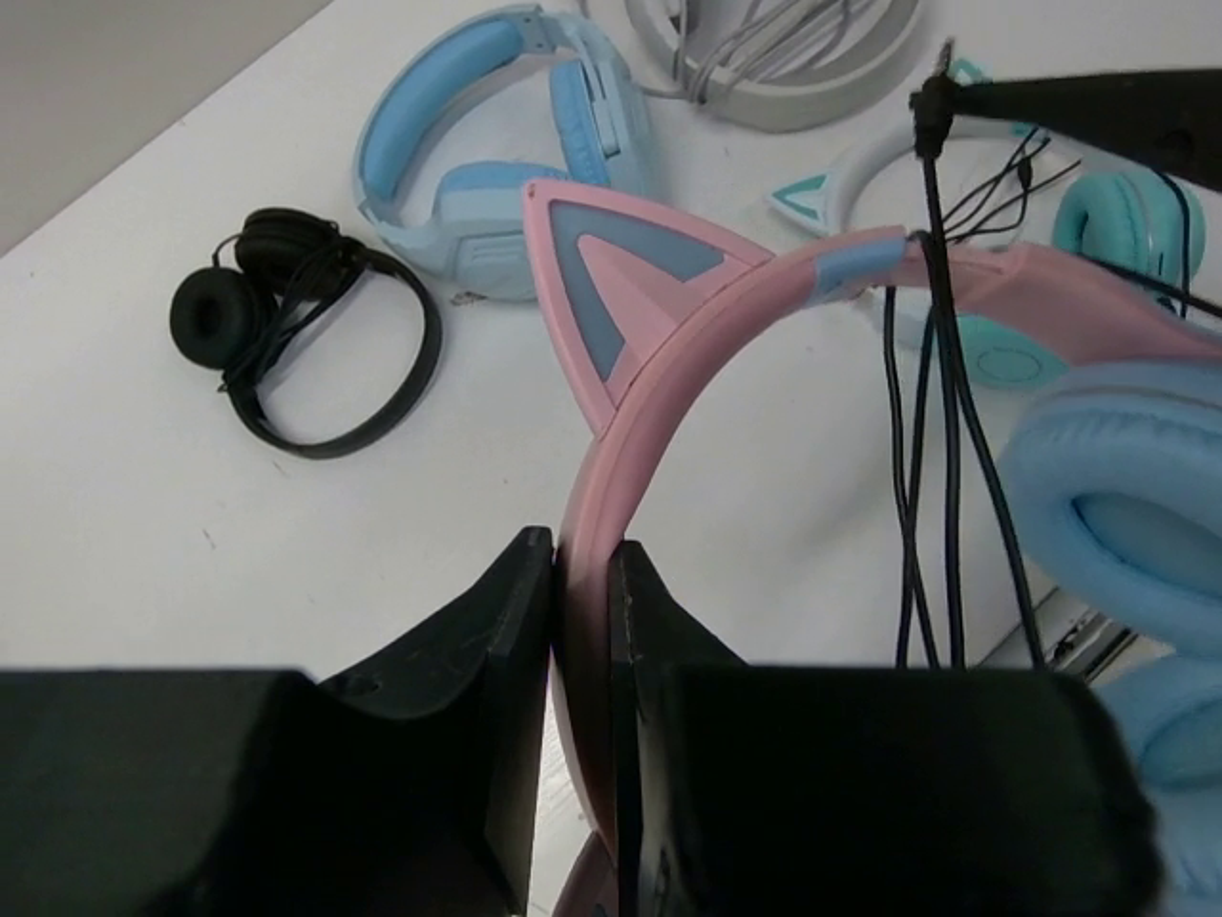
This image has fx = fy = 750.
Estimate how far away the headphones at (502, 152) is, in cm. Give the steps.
Physical span ≈ 18.2 cm
Opposite edges: (390, 246), (619, 55)
Span in the image = √((619 - 390)² + (246 - 55)²) = 298 px
Depth = focal length · physical span / span in the image = 750 · 18.2 / 298 = 45.8 cm
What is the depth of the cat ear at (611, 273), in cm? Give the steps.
Physical span ≈ 3.9 cm
Opposite edges: (526, 191), (673, 333)
Span in the image = √((673 - 526)² + (333 - 191)²) = 204 px
Depth = focal length · physical span / span in the image = 750 · 3.9 / 204 = 14.3 cm
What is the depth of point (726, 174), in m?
0.518
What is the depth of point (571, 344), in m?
0.139
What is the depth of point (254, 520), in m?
0.490
